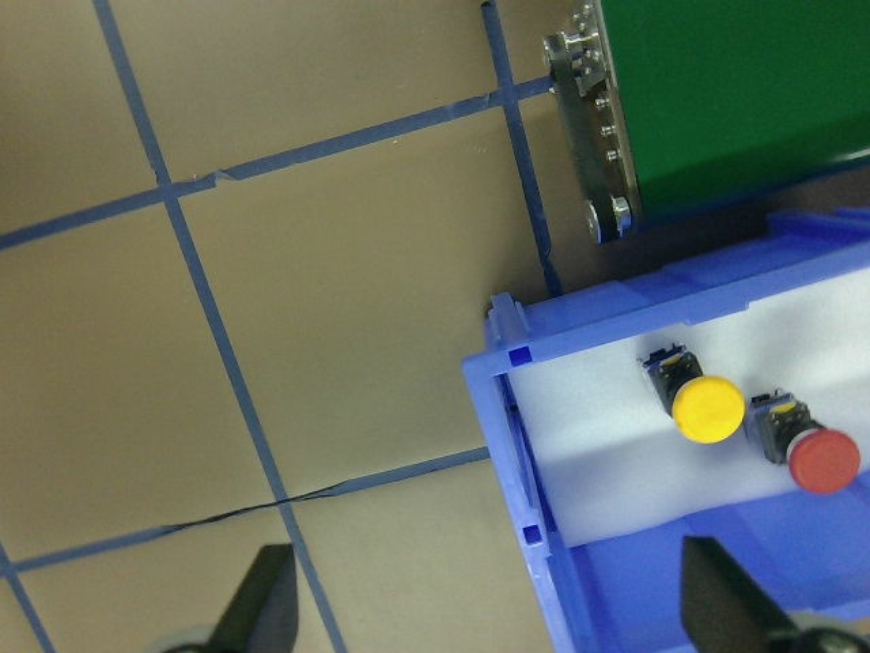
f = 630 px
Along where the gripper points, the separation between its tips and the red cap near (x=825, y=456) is 18.8cm.
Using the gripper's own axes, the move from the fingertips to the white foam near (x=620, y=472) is 11.4cm to the right, 7.4cm down and 27.2cm forward.
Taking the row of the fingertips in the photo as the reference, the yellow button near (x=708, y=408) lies above it.
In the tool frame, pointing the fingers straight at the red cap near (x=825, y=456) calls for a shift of 20.3cm to the right and 3.5cm down.
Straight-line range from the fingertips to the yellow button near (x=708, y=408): 22.5cm.
